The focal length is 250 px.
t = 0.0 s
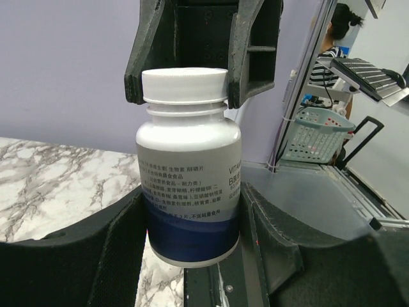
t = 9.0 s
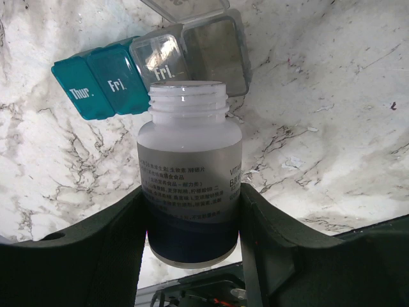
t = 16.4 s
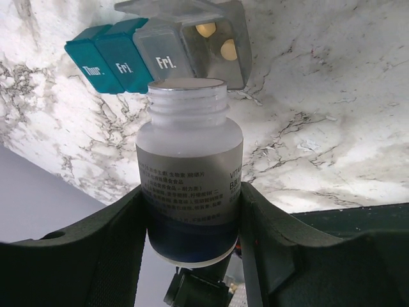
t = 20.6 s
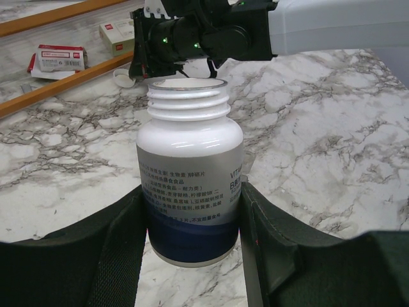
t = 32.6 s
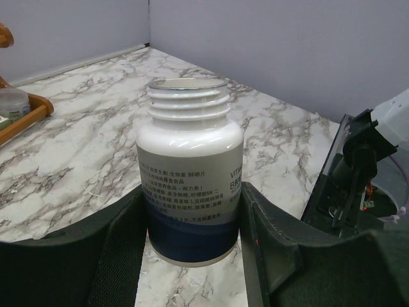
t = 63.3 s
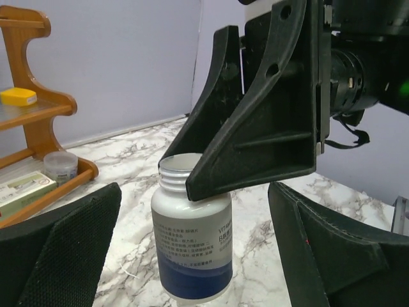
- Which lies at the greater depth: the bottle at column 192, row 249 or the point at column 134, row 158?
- the point at column 134, row 158
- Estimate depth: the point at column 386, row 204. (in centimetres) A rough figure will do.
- about 63 centimeters
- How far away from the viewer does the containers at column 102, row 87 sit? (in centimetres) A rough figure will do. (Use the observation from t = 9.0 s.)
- about 14 centimeters
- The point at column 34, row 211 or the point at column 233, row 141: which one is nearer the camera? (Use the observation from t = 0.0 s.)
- the point at column 233, row 141
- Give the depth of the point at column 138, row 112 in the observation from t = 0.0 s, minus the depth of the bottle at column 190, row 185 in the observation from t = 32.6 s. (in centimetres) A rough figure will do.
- 66 centimeters
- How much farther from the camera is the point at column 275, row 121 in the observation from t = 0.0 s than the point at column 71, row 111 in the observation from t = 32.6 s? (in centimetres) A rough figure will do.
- 24 centimeters
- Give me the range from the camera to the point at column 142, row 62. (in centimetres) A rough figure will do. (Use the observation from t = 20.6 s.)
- about 39 centimeters
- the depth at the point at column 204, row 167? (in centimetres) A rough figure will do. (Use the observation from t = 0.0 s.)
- about 10 centimeters
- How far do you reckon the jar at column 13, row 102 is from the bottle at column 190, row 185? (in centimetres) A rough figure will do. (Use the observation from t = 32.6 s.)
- about 52 centimeters
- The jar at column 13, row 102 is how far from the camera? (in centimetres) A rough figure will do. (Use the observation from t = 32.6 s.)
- about 47 centimeters
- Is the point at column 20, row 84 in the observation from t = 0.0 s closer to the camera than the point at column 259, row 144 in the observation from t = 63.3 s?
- no
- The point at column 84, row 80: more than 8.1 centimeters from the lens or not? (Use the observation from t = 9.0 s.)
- yes
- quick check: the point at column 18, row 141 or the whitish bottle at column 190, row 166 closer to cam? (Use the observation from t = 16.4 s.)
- the whitish bottle at column 190, row 166
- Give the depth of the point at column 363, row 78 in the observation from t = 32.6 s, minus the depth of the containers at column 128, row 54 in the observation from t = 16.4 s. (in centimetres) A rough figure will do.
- 51 centimeters
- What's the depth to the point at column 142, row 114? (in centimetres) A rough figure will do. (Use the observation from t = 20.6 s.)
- about 44 centimeters
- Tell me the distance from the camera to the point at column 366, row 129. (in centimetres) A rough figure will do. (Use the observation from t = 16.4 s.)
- about 15 centimeters
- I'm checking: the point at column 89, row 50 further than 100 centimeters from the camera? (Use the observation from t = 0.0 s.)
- no
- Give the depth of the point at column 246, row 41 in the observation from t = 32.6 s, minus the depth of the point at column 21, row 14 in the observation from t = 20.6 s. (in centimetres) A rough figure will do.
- 27 centimeters
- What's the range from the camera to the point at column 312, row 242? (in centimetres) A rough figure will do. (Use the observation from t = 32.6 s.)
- about 6 centimeters
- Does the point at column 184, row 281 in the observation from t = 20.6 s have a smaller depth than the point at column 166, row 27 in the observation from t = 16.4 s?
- no
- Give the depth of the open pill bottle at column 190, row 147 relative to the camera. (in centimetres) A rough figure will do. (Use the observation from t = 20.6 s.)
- about 10 centimeters
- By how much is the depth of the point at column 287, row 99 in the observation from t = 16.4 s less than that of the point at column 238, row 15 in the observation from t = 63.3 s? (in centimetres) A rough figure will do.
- 63 centimeters
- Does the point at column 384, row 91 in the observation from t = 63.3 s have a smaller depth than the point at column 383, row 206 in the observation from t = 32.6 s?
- yes
